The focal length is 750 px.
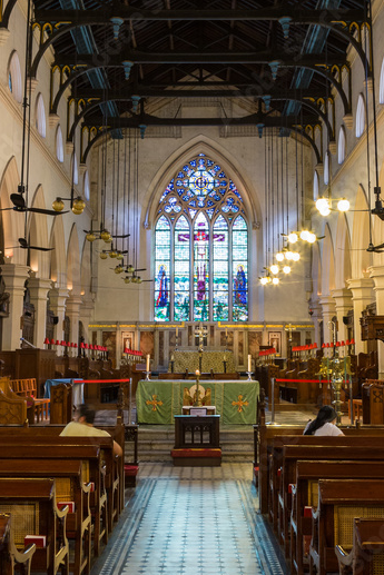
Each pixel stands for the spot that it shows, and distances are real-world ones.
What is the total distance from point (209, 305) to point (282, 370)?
6.23 metres

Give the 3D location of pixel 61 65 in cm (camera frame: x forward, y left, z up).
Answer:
(2004, 351, 600)

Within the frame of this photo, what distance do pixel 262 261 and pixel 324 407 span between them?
65.2 feet

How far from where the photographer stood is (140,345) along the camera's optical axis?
2697 cm

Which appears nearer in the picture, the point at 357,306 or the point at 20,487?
the point at 20,487

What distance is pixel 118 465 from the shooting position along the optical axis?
8.39m

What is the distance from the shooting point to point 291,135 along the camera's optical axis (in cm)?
2722

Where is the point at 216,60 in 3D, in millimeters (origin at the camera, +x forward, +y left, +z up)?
(19557, -646, 5989)

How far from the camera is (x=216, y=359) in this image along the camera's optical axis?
2151 cm

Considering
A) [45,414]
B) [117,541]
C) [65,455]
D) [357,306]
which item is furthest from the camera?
[357,306]

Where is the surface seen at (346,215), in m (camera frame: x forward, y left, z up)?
(21.08, -4.36, 2.05)

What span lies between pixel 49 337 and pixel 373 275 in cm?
970

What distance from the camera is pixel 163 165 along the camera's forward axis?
27604 millimetres

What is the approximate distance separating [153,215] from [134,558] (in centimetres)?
2188

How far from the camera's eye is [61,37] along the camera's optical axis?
2007 centimetres

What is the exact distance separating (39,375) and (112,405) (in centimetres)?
368

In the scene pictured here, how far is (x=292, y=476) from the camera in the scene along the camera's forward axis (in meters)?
6.13

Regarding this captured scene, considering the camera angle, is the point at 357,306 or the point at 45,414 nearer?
the point at 45,414

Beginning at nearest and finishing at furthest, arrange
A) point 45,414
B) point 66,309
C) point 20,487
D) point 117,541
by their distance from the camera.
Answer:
1. point 20,487
2. point 117,541
3. point 45,414
4. point 66,309

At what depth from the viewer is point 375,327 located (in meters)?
16.7

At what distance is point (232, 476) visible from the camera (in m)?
11.1

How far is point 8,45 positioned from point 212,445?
911cm

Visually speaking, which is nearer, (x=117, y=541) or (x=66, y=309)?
(x=117, y=541)
